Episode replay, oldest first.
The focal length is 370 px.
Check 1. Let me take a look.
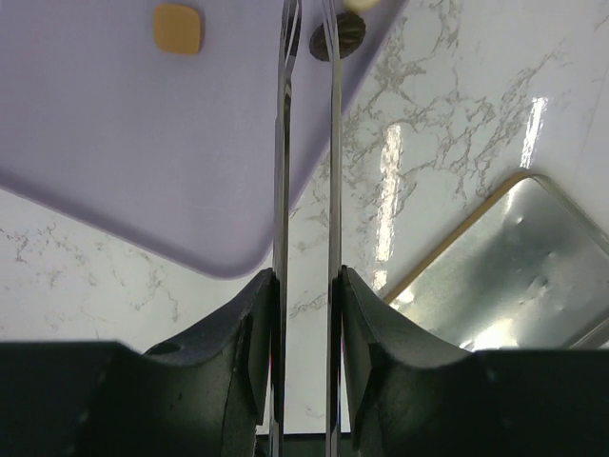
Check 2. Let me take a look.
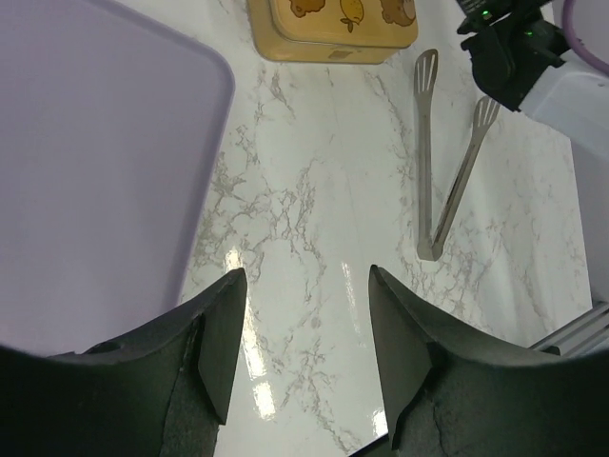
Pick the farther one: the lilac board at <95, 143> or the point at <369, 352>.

The point at <369, 352>.

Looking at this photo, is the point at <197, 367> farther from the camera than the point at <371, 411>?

No.

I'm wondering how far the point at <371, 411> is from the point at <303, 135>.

340mm.

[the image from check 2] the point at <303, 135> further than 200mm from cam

Yes.

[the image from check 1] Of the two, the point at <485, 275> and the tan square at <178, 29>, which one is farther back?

The point at <485, 275>.

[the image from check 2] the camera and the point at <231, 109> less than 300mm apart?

No.

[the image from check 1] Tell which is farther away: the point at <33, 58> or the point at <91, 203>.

The point at <91, 203>.

